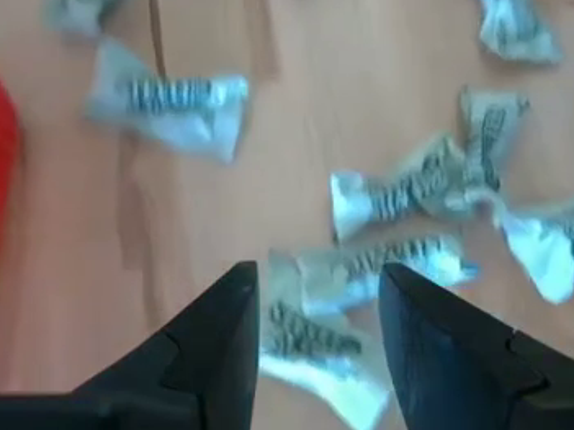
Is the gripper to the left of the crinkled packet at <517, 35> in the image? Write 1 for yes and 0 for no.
1

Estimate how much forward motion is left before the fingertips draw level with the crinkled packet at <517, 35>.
The crinkled packet at <517, 35> is 10.6 cm ahead.

